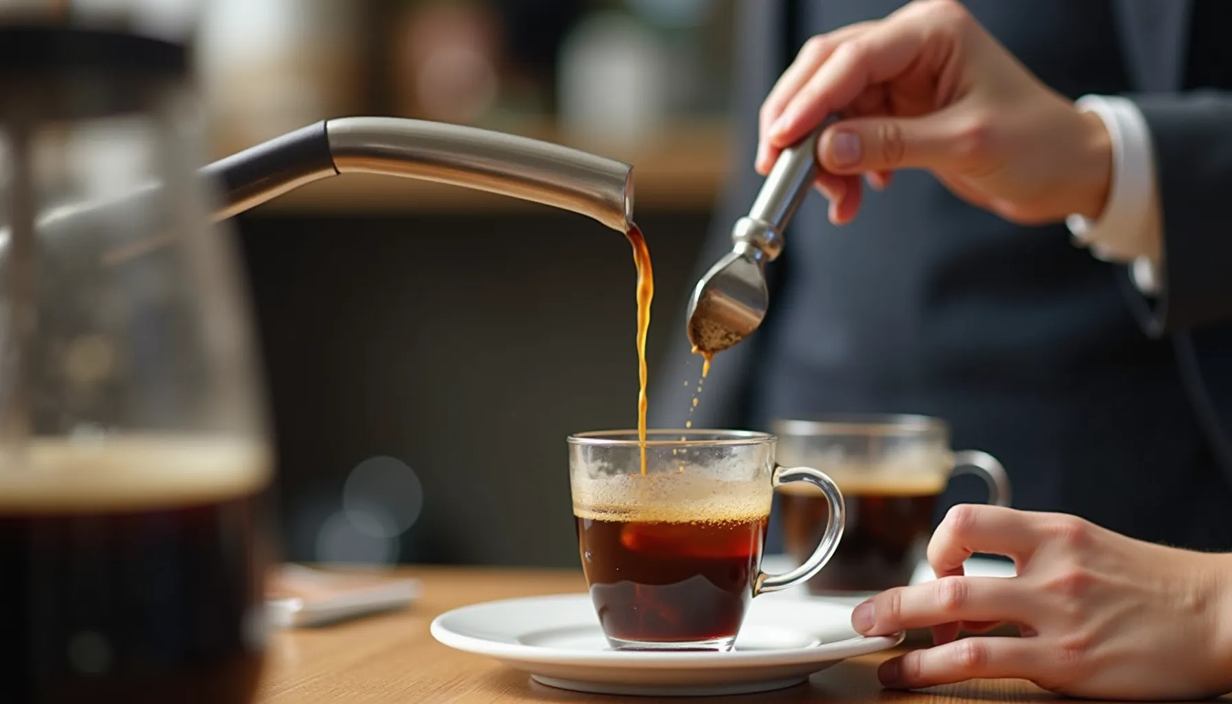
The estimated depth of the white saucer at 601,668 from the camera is 0.705 m.
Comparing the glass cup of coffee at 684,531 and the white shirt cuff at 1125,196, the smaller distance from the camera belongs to the glass cup of coffee.
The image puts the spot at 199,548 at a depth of 0.574 m.
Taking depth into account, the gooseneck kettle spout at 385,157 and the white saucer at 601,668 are 0.180 m apart.
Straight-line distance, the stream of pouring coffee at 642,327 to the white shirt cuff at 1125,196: 0.284 m.
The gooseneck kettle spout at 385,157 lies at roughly 0.717 m from the camera.
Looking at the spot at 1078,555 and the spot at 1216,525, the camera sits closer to the spot at 1078,555.
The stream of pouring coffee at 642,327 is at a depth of 0.805 m.
